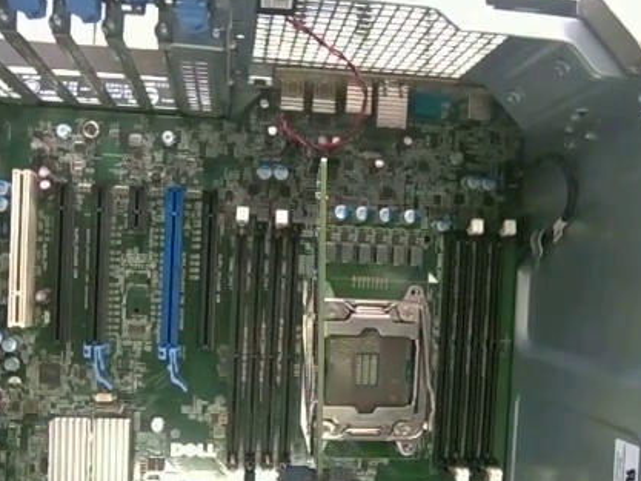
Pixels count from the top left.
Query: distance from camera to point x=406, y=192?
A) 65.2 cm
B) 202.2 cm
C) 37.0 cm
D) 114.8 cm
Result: C
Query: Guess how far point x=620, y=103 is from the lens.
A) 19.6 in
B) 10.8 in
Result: B
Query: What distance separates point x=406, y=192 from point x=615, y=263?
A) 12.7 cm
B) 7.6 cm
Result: A
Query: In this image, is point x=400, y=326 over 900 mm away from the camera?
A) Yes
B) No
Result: B
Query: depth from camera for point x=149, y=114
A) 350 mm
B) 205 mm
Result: A
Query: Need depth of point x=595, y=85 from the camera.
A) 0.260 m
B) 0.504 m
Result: A
